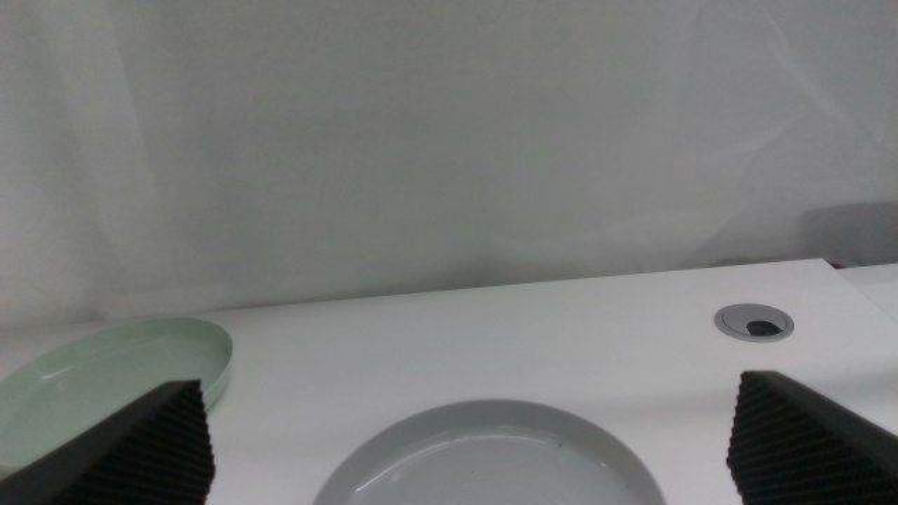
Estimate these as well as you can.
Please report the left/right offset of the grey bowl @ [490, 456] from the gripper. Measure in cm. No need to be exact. right 2 centimeters
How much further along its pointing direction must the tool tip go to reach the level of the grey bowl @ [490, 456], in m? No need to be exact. 0.22 meters
